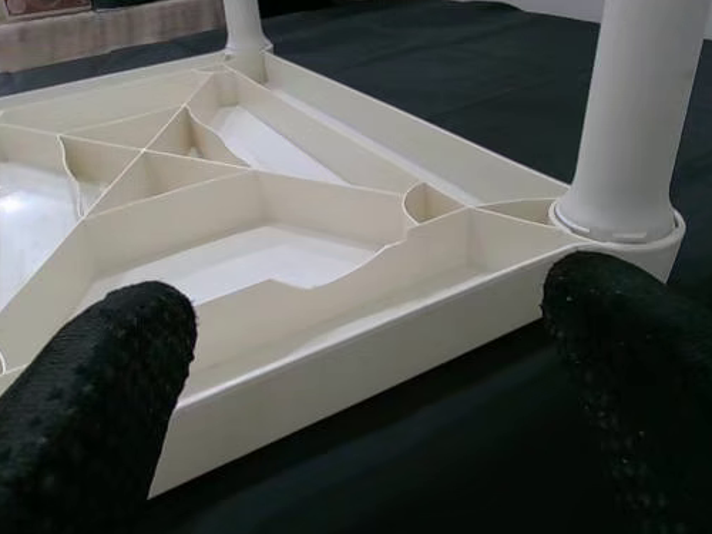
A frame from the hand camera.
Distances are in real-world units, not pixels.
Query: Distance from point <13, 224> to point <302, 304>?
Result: 23.2cm
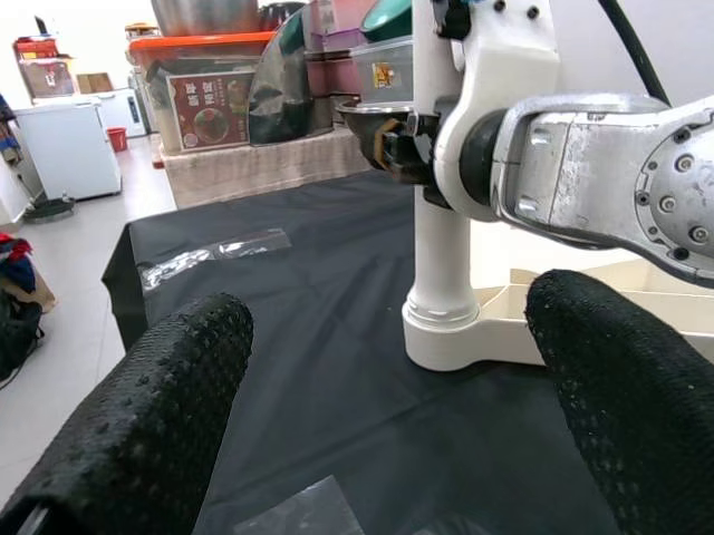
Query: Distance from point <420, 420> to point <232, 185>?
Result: 106.4cm
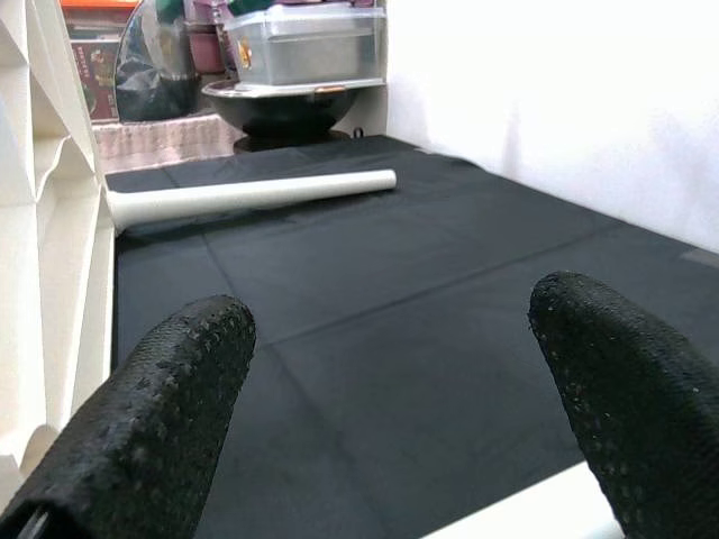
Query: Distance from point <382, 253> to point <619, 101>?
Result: 33.4cm
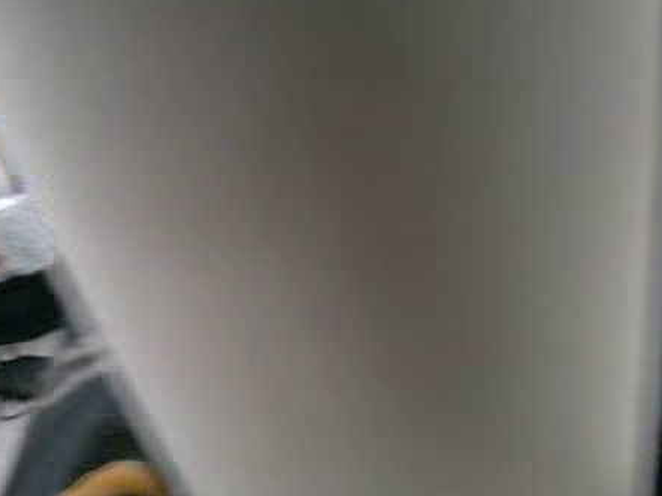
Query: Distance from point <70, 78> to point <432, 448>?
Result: 5.0cm
